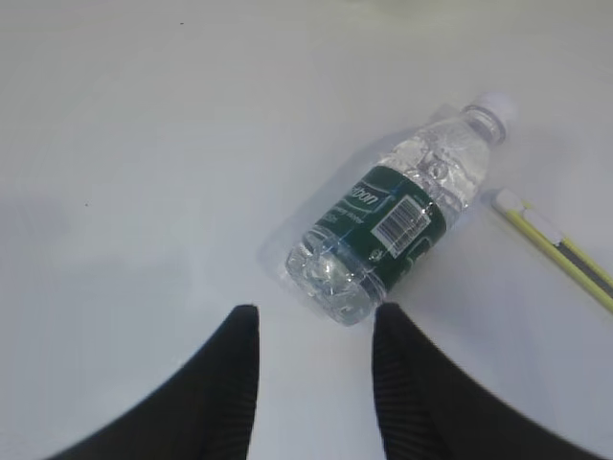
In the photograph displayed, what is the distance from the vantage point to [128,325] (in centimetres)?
30.1

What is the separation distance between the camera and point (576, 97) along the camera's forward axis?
13.85 inches

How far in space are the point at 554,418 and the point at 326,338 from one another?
5.55 inches

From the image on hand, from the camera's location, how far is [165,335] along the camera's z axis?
11.76 inches

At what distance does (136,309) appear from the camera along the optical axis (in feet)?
1.000

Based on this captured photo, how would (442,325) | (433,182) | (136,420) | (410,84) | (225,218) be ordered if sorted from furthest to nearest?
(410,84), (225,218), (442,325), (433,182), (136,420)

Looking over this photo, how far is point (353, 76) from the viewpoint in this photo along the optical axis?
360 millimetres

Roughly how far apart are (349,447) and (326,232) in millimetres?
126

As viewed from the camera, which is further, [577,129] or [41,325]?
[577,129]

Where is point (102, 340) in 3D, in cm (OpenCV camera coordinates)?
(-12.9, 7.9, 29.9)

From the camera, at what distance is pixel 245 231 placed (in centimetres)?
32.0

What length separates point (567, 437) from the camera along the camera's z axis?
277 mm

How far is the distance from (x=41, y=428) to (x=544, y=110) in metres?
0.395

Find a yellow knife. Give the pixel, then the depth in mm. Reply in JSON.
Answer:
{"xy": [561, 250], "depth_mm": 306}

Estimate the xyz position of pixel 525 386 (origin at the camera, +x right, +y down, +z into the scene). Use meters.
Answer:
(0.131, 0.103, 0.286)

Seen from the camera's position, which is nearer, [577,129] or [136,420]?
[136,420]

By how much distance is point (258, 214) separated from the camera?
324 mm

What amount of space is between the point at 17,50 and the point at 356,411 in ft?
1.202
